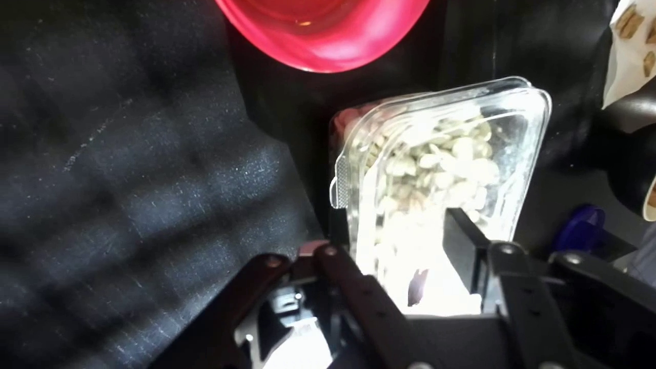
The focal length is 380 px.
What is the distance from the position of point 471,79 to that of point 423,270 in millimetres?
150

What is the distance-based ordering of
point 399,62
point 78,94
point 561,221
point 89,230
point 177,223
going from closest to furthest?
1. point 78,94
2. point 89,230
3. point 177,223
4. point 399,62
5. point 561,221

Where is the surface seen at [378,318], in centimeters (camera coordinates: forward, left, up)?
(8.6, -1.1, -3.0)

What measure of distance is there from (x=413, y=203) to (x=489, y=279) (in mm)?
125

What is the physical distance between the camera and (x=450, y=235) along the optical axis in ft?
0.537

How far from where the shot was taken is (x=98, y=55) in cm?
17.5

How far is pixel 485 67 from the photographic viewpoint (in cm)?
29.1

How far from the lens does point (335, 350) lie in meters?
0.102

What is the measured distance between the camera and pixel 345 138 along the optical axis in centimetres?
19.8

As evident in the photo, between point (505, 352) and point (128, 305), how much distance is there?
23.0 centimetres

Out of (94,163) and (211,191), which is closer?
(94,163)

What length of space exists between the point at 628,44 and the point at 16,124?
476 millimetres

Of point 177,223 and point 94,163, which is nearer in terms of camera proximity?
point 94,163

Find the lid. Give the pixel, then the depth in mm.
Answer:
[435, 154], 240 mm

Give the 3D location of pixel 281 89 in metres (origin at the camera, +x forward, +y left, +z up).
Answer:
(0.223, 0.029, 0.058)

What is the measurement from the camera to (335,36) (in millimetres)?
204

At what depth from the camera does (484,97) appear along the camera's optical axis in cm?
21.6

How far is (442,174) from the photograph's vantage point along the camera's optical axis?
244 mm
